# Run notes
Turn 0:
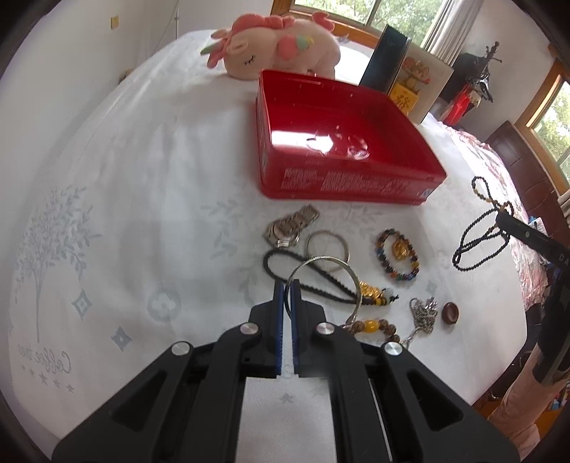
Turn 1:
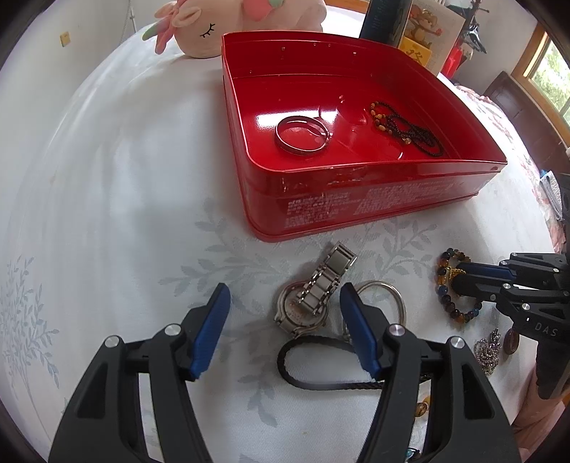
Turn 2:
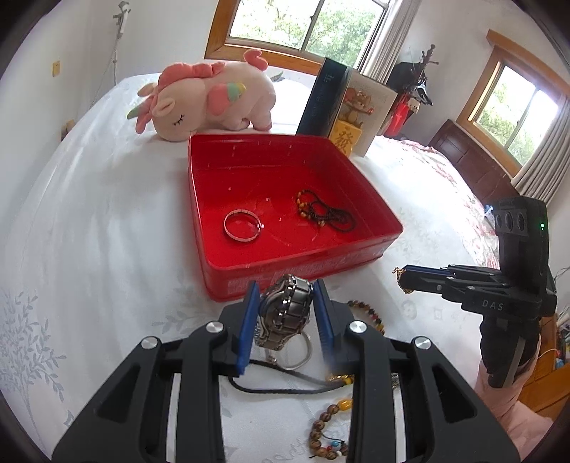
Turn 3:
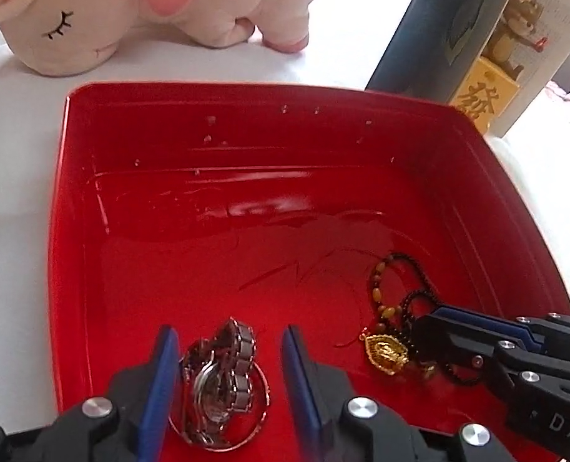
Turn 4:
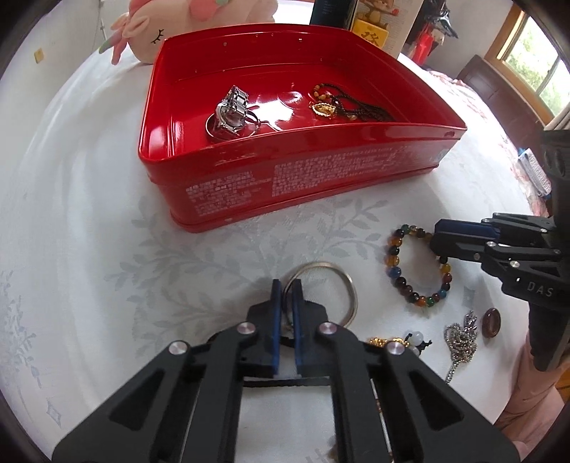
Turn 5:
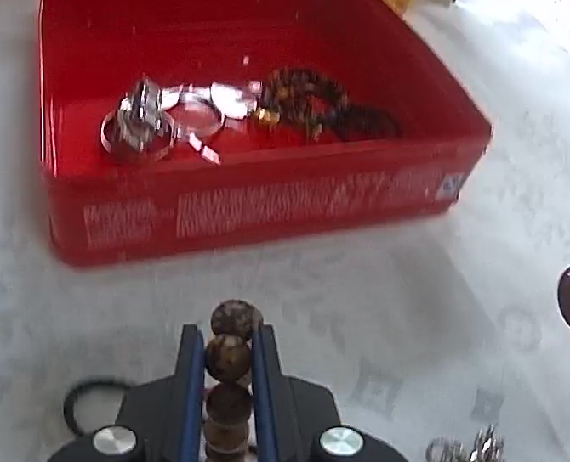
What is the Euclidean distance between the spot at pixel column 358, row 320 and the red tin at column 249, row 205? 8.4 cm
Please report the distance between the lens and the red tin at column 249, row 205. 25.7 cm
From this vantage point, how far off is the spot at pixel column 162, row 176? 22.0 cm
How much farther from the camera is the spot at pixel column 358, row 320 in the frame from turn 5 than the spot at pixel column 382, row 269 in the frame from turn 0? 4.7 cm
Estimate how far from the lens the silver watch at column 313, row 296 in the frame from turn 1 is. 12.0 cm
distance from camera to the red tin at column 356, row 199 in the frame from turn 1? 11.4 cm
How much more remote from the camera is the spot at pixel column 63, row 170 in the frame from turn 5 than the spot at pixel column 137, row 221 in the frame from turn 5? 5.0 cm
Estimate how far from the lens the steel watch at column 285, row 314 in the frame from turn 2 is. 11.2 cm
